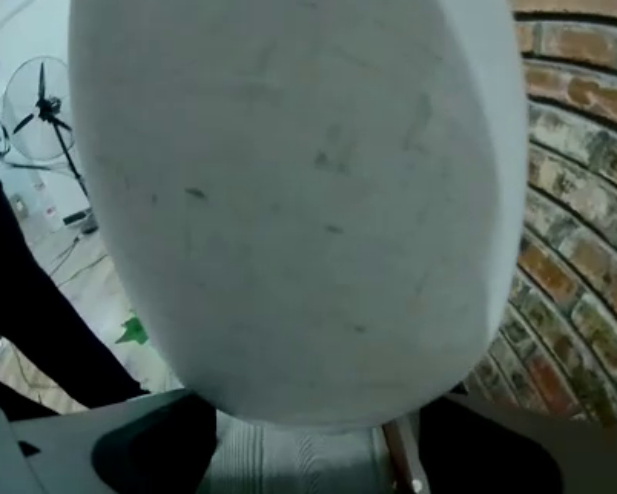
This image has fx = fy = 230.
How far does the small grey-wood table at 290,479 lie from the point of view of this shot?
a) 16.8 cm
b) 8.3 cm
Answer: a) 16.8 cm
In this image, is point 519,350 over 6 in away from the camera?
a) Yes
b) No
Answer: a) Yes
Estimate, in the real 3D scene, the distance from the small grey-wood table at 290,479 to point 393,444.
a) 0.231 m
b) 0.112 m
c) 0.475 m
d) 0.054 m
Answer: b) 0.112 m
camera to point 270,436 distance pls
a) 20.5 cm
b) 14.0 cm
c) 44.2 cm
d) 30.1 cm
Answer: a) 20.5 cm
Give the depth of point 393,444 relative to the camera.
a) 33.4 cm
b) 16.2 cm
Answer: b) 16.2 cm
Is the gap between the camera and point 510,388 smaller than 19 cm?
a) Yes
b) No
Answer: b) No
